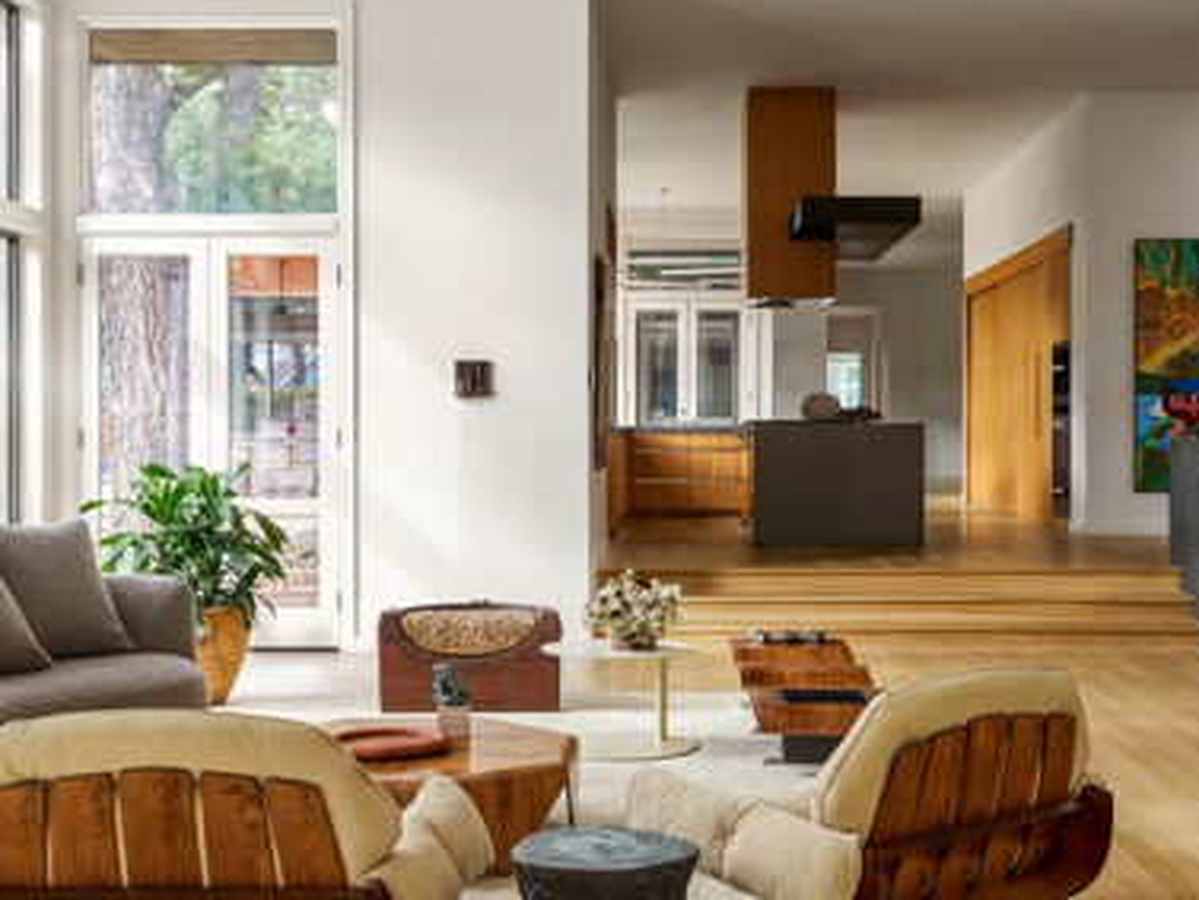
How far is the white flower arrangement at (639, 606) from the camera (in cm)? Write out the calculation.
Edges: (586, 610), (680, 610)
True size ~ 33.5 cm
Size in pixels = 680 - 586 = 94 px
Focal length ~ 1610 px
Distance = focal length * true size / size in pixels = 1610 * 33.5 / 94 = 573.8 cm
